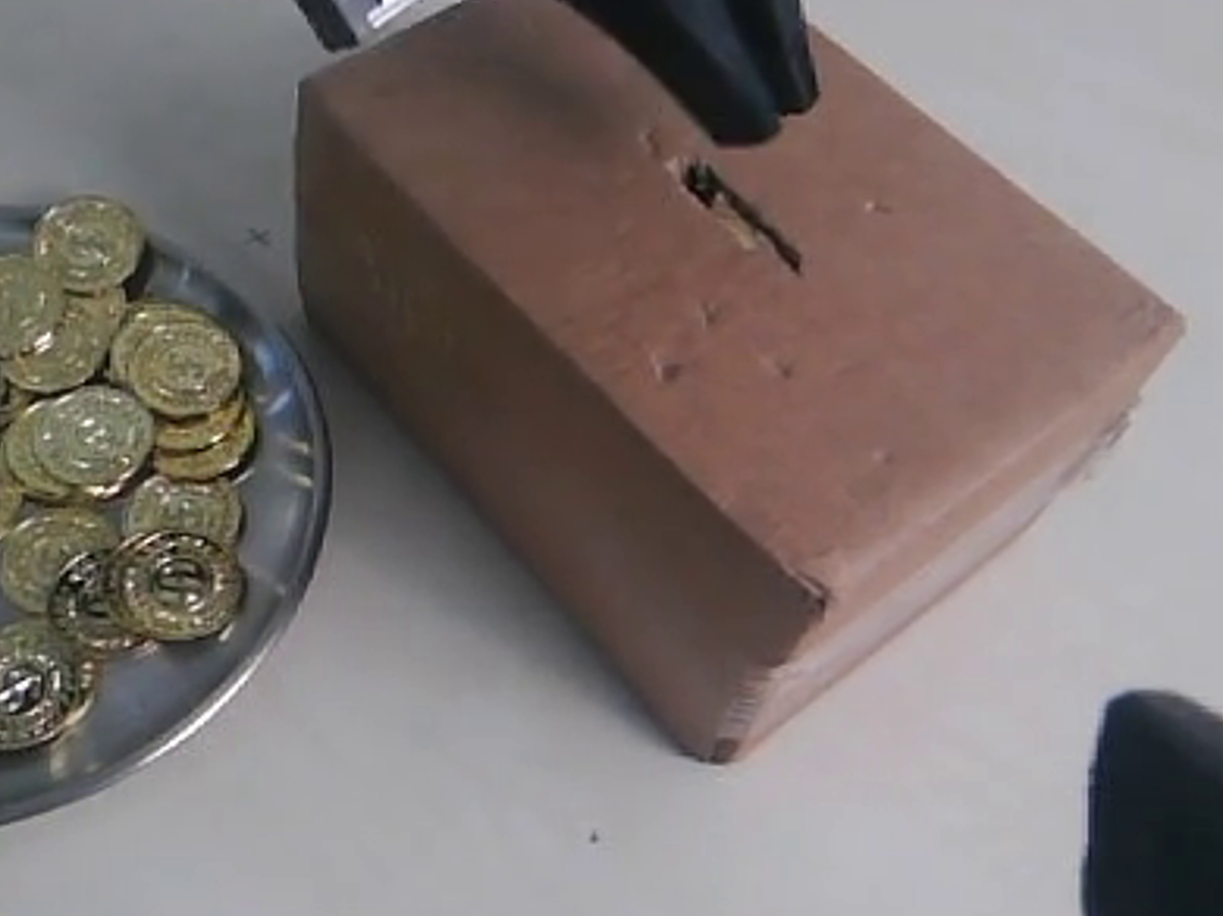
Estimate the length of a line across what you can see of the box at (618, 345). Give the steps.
True span ≈ 16.1 cm
Edge pixels: (460, 484), (901, 97)
Apparent span = √((901 − 460)² + (484 − 97)²) = 587 px
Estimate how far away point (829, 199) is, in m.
0.396
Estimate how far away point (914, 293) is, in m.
0.379
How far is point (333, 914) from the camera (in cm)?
38.6
